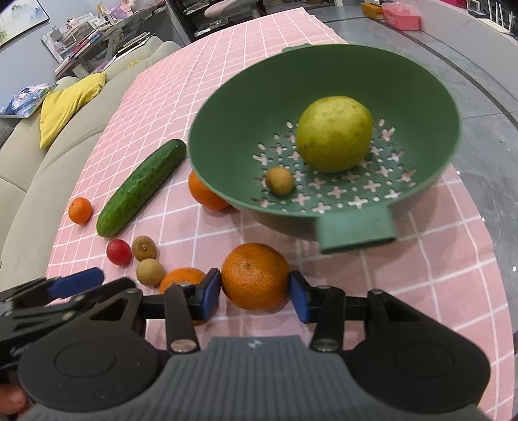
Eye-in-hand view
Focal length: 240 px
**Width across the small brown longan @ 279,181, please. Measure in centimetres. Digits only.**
2.3

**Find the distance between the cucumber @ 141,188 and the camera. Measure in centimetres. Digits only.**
26.5

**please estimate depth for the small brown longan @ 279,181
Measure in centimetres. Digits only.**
20.2

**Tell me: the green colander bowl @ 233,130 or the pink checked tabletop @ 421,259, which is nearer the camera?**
pink checked tabletop

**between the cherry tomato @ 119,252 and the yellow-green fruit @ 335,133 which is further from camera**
cherry tomato

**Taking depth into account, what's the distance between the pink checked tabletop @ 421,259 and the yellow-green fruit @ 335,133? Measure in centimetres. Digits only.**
11.4

